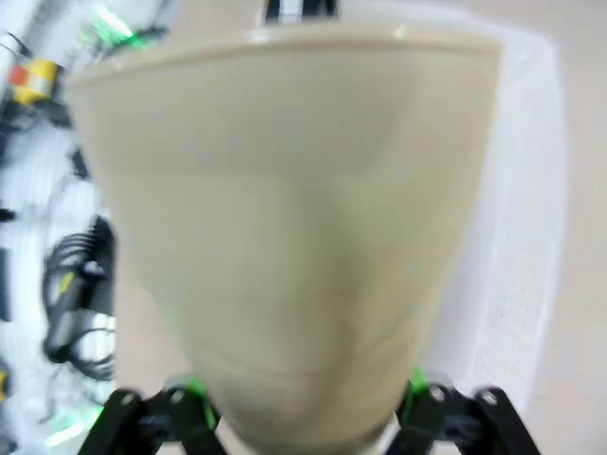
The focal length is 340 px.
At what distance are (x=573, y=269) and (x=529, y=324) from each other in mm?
66

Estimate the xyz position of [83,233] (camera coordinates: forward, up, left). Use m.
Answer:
(0.461, 0.009, 0.344)

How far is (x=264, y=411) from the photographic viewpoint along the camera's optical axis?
0.282ft

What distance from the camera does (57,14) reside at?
1.701 feet

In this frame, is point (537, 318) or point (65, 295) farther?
point (65, 295)

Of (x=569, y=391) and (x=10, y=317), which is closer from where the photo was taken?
(x=569, y=391)

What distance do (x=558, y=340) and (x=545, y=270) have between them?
6.7 cm

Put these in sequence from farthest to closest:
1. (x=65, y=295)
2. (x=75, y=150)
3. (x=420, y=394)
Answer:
1. (x=75, y=150)
2. (x=65, y=295)
3. (x=420, y=394)

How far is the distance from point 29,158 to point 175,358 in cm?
53.9

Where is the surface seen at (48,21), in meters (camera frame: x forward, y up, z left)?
(0.523, 0.514, 0.603)

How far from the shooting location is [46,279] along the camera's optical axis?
472 mm

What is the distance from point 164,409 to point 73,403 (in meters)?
0.573

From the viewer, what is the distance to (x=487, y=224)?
10.03 inches

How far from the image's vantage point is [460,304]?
25.6cm

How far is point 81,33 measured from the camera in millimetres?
420

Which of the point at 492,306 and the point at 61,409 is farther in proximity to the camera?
the point at 61,409

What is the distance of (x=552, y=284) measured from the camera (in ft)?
0.798

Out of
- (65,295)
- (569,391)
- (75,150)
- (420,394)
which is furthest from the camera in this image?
(75,150)

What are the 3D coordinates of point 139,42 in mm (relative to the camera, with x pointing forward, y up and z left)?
(443, 315, 263)

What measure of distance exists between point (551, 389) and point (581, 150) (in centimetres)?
22.5

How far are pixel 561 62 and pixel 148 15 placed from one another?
587mm

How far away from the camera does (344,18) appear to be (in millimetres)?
281

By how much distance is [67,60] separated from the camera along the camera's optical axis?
0.437 metres
